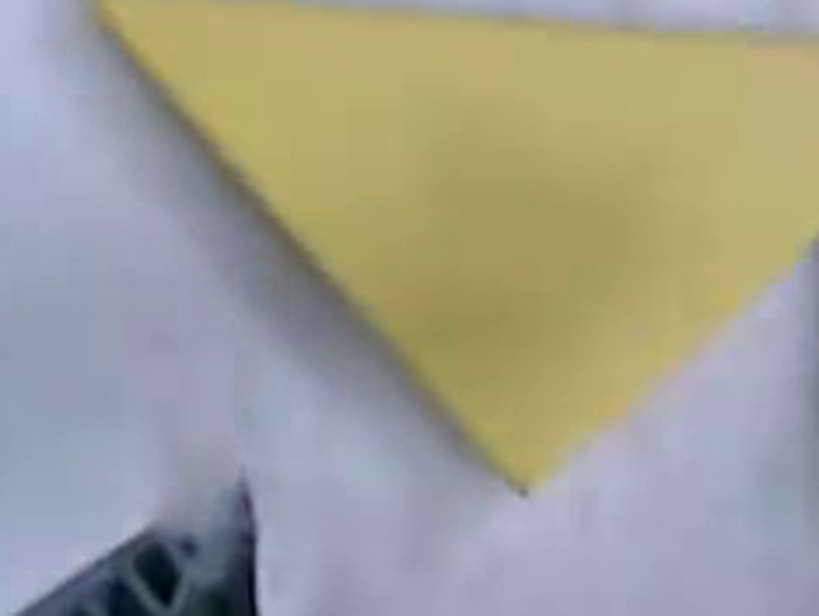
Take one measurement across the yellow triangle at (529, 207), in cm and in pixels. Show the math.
True size ≈ 4.2 cm
Edge pixels: (509, 476), (543, 23)
Apparent size = sqrt((543 - 509)^2 + (476 - 23)^2) = 454 px
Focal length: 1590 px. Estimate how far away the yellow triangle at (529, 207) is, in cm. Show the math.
Depth = focal length * true size / apparent size = 1590 * 4.2 / 454 = 14.7 cm
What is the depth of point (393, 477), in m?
0.155
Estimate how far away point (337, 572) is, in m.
0.155
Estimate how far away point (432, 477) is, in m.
0.156
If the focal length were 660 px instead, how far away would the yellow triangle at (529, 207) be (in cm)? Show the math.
Depth = focal length * true size / apparent size = 660 * 4.2 / 454 = 6.1 cm
